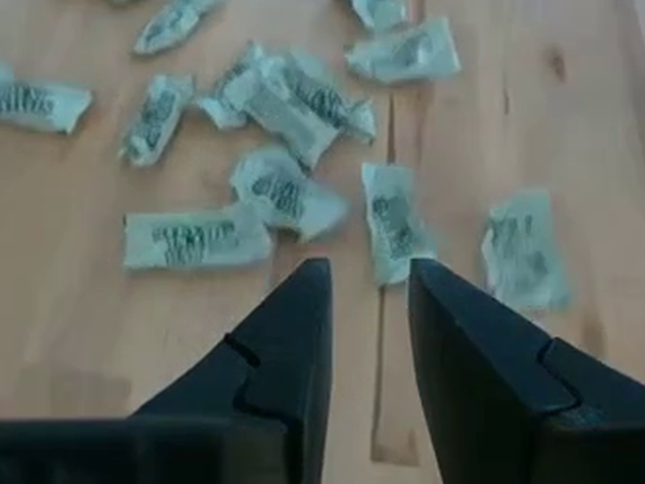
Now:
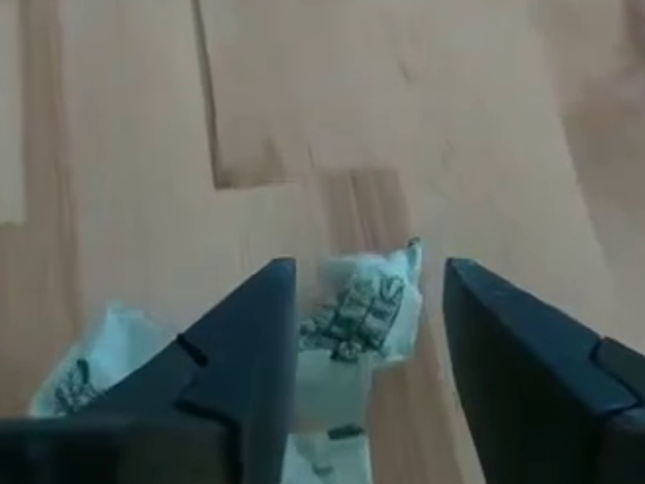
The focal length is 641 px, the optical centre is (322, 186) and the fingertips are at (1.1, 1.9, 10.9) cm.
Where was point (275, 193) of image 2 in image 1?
[411, 473]
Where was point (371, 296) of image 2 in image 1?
out of view
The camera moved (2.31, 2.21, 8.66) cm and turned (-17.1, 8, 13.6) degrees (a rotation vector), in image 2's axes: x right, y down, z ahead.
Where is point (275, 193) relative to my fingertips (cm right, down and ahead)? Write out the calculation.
Match in image 1: (411, 473)
Lens distortion: small
Corrected for the turn = (411, 473) rotated by (17.1, -8, -13.6) degrees = (355, 248)
Disparity in x = 355 − 275 = 80 px
Pixels from centre = 355 − 322 = 33 px
Depth = (focal length × move right − pixels from centre × move ahead) ÷ disparity = (641 × 2.31 − 33 × 8.66) ÷ 80 = (1480.71 − 285.78) ÷ 80 = 1194.93 ÷ 80 = 14.9 cm
Right of the camera = (x − centre x) × depth ÷ focal length = (275 − 322) × 14.9 ÷ 641 = -1.1 cm
Down from the camera = (y − centre y) × depth ÷ focal length = (193 − 186) × 14.9 ÷ 641 = 0.2 cm
Offset = (right, down, depth) − fingertips = (-1.1, 0.2, 14.9) − (1.1, 1.9, 10.9) = (-2.2, -1.7, 4.0) cm
If I closed now, would that point be between the fingertips? no
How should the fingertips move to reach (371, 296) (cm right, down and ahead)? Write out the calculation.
Match in image 1: out of view, so can't triangulate
Depth ≈ 13.5 cm
Right of the camera = (x − centre x) × depth ÷ focal length = (371 − 322) × 13.5 ÷ 641 = 1.0 cm
Down from the camera = (y − centre y) × depth ÷ focal length = (296 − 186) × 13.5 ÷ 641 = 2.3 cm
Offset = (right, down, depth) − fingertips = (1.0, 2.3, 13.5) − (1.1, 1.9, 10.9) = (-0.1, 0.4, 2.6) cm
If I closed now, would that point be between the fingertips? no
